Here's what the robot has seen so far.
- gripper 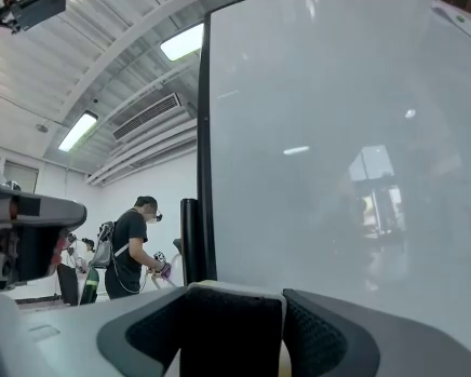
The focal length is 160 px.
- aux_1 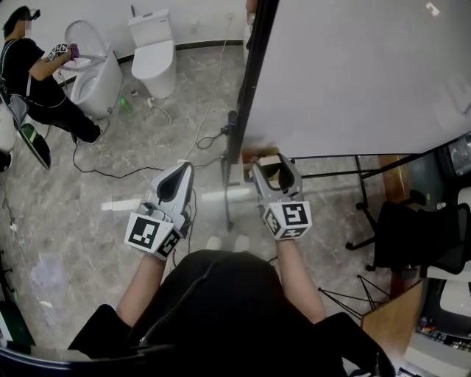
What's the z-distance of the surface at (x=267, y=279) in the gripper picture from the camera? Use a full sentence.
Seen from the camera, the surface at (x=267, y=279) in the gripper picture lies at a depth of 0.147 m.
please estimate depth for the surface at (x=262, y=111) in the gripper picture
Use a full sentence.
The surface at (x=262, y=111) in the gripper picture is at a depth of 0.199 m.
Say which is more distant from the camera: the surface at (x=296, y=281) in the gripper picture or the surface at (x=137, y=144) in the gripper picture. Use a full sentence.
Ranking the surface at (x=296, y=281) in the gripper picture and the surface at (x=137, y=144) in the gripper picture by depth, the farther comes out as the surface at (x=137, y=144) in the gripper picture.
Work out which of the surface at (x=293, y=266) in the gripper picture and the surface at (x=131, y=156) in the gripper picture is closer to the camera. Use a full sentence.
Depth-wise, of the surface at (x=293, y=266) in the gripper picture and the surface at (x=131, y=156) in the gripper picture, the nearer is the surface at (x=293, y=266) in the gripper picture.
